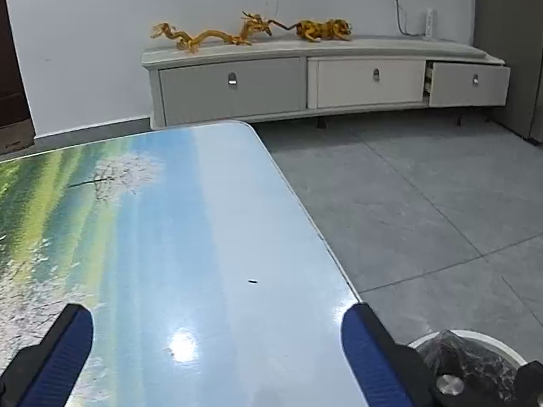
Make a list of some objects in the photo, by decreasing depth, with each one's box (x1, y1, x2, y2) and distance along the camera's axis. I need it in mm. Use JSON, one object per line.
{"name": "golden dragon figurine", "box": [267, 19, 352, 42], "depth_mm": 1483}
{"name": "golden dragon figurine", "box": [151, 12, 272, 53], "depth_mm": 1471}

